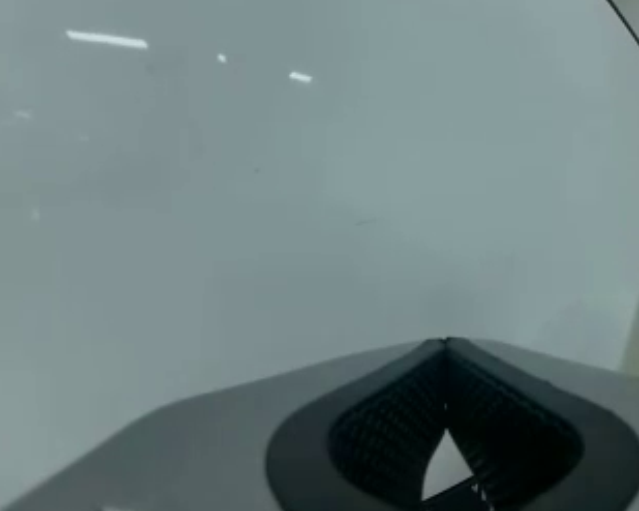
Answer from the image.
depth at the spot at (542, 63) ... 28.3 cm
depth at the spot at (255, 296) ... 22.9 cm
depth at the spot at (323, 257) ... 23.9 cm
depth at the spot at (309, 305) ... 24.0 cm
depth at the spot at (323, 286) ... 24.1 cm
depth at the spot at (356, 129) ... 23.1 cm
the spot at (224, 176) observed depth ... 21.2 cm
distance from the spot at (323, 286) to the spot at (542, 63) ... 39.0 cm
